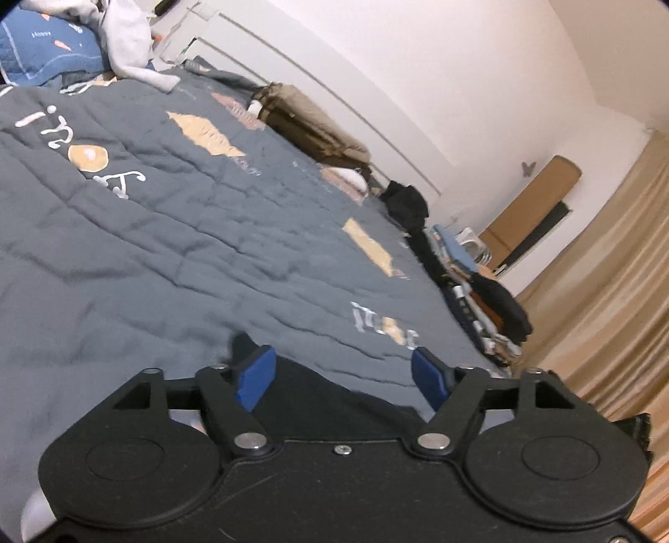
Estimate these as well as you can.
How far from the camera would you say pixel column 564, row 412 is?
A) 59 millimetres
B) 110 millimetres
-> A)
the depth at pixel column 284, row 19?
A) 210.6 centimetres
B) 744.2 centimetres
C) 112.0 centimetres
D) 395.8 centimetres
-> C)
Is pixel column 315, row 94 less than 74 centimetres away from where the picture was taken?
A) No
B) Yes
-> A)
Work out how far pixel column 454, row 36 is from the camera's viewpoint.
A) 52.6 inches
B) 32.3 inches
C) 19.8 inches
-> A)
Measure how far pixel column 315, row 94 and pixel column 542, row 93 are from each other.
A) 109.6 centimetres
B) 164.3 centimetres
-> B)
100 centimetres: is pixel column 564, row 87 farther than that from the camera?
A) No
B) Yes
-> B)
